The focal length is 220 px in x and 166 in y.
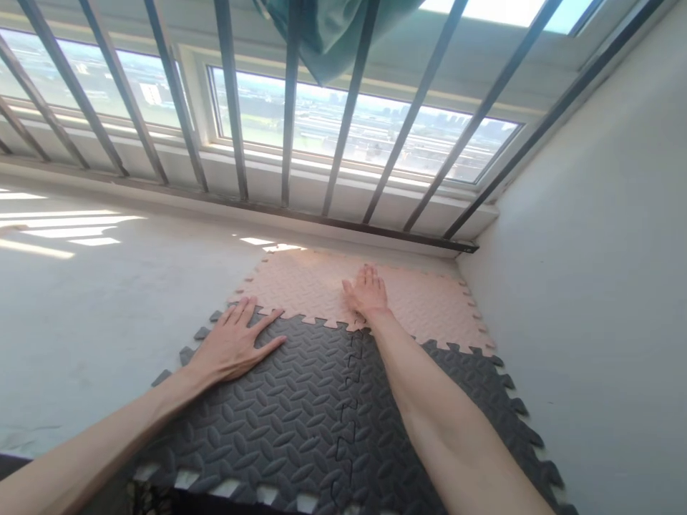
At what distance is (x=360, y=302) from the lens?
461 mm

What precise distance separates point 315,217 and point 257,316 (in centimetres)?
40.0

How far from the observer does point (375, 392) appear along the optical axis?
362 millimetres

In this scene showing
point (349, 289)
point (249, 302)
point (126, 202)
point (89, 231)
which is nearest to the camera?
point (249, 302)

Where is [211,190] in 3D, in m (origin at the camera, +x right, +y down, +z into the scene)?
(-0.394, -0.262, 0.645)

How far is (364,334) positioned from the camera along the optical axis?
45.5 cm

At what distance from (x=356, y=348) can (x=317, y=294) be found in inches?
6.88

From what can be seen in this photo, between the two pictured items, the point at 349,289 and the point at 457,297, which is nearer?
the point at 349,289

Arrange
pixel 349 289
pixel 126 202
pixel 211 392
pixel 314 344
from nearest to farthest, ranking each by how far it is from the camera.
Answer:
1. pixel 211 392
2. pixel 314 344
3. pixel 349 289
4. pixel 126 202

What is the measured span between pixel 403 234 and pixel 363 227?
0.122 metres

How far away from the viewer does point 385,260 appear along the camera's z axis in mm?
692

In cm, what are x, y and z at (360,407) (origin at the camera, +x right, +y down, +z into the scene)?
(2.6, 30.6, 33.6)

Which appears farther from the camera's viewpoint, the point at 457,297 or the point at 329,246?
the point at 329,246

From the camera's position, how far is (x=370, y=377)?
1.252 feet

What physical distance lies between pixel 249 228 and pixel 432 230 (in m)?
0.590

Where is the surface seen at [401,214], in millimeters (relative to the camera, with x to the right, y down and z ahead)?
(166, -166, 657)

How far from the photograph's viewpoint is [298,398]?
332 millimetres

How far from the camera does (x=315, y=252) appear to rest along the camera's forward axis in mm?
671

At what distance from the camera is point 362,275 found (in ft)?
1.865

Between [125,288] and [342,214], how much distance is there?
22.12 inches

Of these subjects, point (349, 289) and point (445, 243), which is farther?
point (445, 243)

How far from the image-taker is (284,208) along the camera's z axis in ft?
2.106

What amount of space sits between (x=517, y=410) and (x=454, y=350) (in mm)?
137
